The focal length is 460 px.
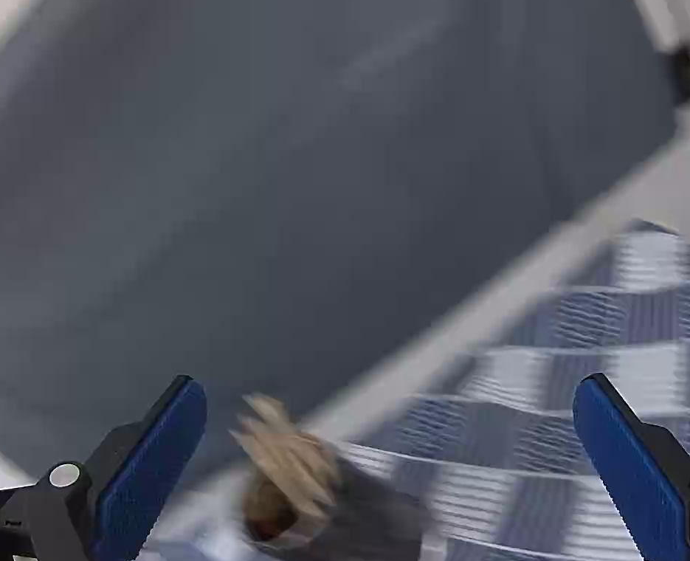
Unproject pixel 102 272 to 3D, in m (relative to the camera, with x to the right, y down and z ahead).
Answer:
(-0.278, -0.006, 0.467)

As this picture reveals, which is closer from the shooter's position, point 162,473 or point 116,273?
point 162,473

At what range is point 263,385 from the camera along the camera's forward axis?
0.574 m

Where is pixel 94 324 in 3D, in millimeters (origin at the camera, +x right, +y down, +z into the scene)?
(-307, 57, 493)

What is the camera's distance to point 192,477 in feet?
2.077

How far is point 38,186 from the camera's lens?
41.0 centimetres

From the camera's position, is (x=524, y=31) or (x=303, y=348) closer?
(x=524, y=31)

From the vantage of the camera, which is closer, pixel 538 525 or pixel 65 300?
pixel 538 525

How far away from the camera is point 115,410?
1.813ft

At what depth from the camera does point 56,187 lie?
415 millimetres

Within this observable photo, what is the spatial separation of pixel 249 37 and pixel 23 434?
2.134ft

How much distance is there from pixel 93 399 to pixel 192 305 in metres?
0.219

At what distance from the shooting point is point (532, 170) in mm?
510

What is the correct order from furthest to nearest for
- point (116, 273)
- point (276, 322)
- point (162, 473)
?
point (276, 322) → point (116, 273) → point (162, 473)

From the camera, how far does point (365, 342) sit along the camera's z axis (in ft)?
1.888

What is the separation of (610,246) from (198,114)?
18.95 inches

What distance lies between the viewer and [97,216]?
439mm

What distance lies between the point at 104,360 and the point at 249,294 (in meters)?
0.217

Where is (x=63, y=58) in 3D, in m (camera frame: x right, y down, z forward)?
(-0.295, -0.218, 0.357)

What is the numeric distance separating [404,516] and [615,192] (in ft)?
1.649

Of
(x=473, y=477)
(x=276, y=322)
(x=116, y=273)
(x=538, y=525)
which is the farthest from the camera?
(x=276, y=322)

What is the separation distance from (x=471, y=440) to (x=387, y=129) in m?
0.337

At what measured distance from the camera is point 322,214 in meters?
0.487
